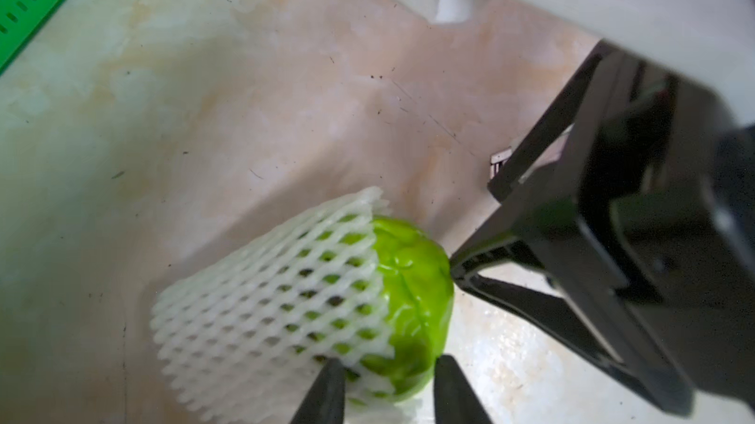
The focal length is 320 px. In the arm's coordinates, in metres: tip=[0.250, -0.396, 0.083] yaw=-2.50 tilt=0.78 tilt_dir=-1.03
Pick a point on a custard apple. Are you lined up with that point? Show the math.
Custard apple: pixel (412, 288)
Spot straight below the gripper: (385, 367)
Gap right in the image ~ 0.009 m
Gap up in the image ~ 0.024 m
Image right, in the arm's axes = (cos(yaw), sin(yaw)) = (cos(-2.50), sin(-2.50)) = (-0.801, -0.598)
Image up, in the arm's axes = (-sin(yaw), cos(yaw)) = (0.598, -0.801)
Move = gap right * image right + gap up * image up = 0.009 * (-0.801, -0.598) + 0.024 * (0.598, -0.801) = (0.007, -0.025) m
New position = tip + move = (0.250, -0.396) + (0.007, -0.025) = (0.257, -0.421) m
Length of the move = sqrt(0.007**2 + (-0.025)**2) = 0.026 m
Lined up (within 0.02 m)? 0.026 >= 0.02, so no
